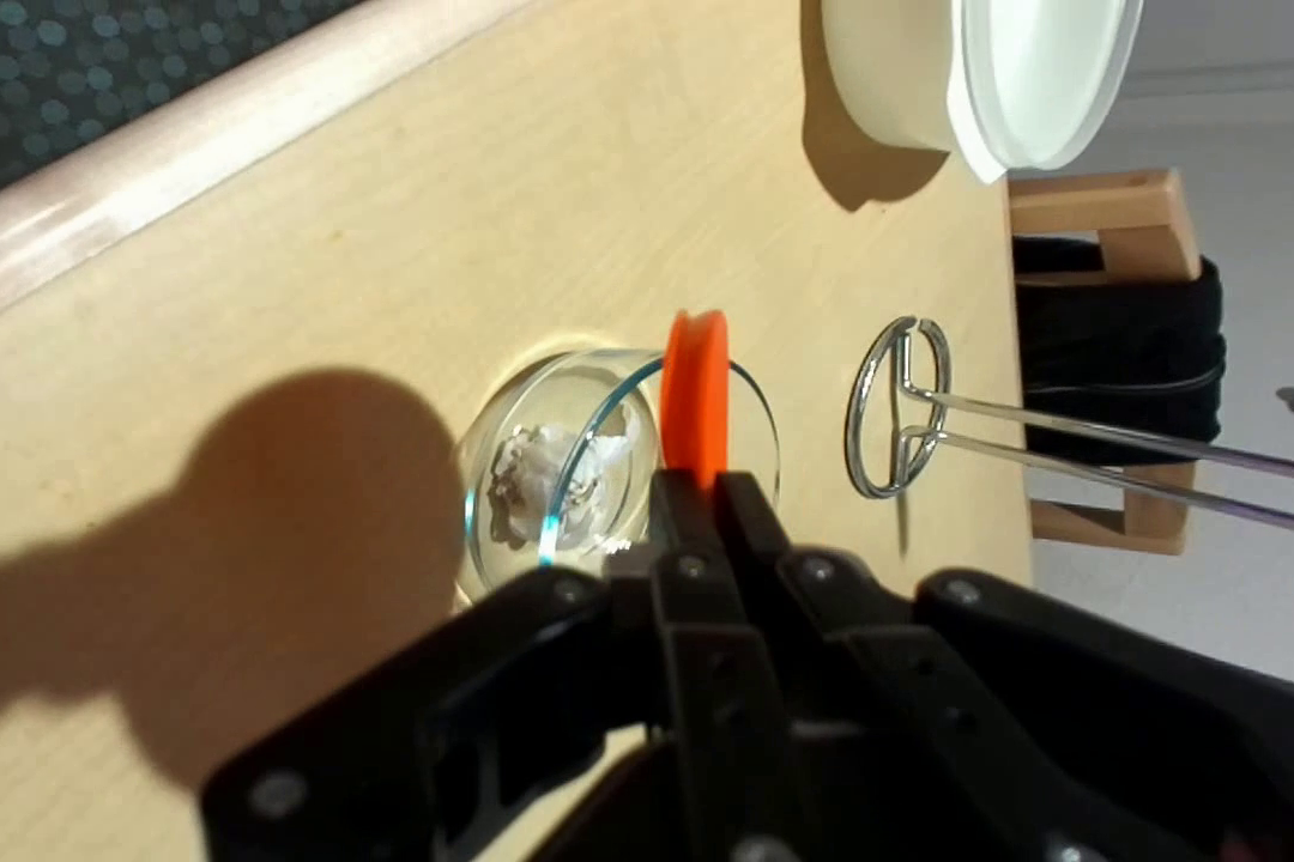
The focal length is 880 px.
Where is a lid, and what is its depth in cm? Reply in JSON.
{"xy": [695, 396], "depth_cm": 16.9}
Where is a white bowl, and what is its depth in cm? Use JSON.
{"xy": [1045, 73], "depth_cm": 53.4}
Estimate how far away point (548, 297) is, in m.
0.403
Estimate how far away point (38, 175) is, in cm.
27.5
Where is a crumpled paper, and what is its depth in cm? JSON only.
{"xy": [527, 472], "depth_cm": 39.0}
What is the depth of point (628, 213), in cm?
42.5
